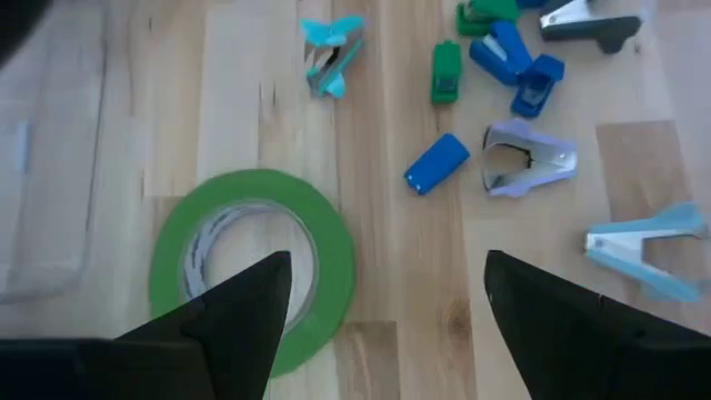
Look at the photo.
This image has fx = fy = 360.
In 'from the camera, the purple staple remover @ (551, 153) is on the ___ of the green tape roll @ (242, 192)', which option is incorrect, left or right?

left

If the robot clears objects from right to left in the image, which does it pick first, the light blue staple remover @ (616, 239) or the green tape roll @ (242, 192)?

the light blue staple remover

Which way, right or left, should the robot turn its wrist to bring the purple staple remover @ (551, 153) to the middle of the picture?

right

